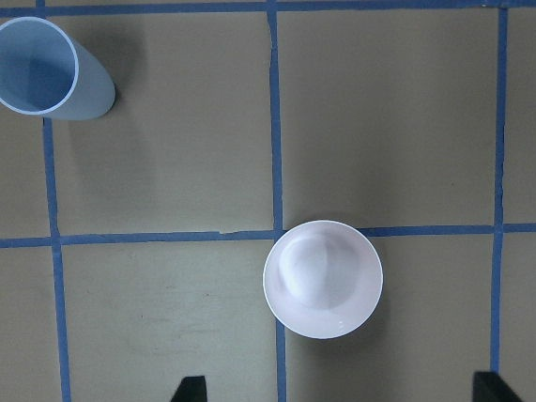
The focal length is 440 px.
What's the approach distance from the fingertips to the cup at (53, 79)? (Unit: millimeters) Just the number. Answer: 300
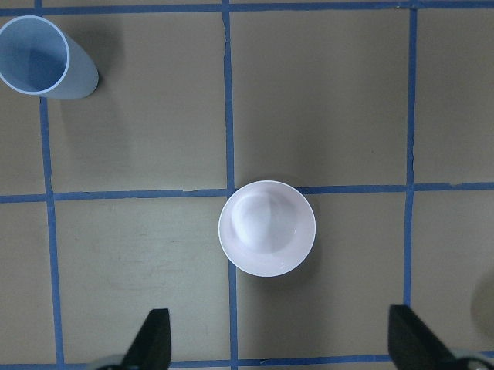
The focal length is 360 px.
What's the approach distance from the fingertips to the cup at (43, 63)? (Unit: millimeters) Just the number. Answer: 299
